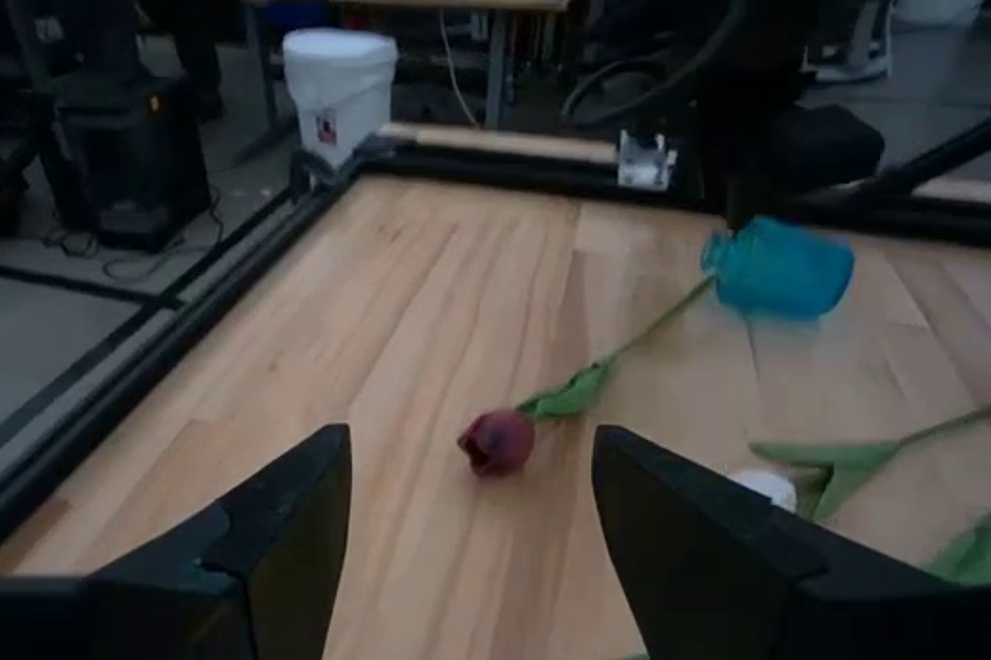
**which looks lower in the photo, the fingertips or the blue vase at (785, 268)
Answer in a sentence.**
In the photo, the fingertips appear lower than the blue vase at (785, 268).

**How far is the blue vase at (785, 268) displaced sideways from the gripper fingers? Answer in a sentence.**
To line the gripper up with the blue vase at (785, 268), it needs to move 25.4 centimeters right.

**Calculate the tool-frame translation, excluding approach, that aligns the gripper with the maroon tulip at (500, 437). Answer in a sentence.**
Aligning the claw with the maroon tulip at (500, 437) in the gripper's own frame takes 3.0 centimeters right and 10.3 centimeters down.

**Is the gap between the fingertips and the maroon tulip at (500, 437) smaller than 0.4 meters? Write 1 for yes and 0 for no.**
1

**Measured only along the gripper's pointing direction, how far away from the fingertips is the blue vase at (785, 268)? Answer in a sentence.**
The axial distance from the jaws to the blue vase at (785, 268) is 35.1 centimeters.

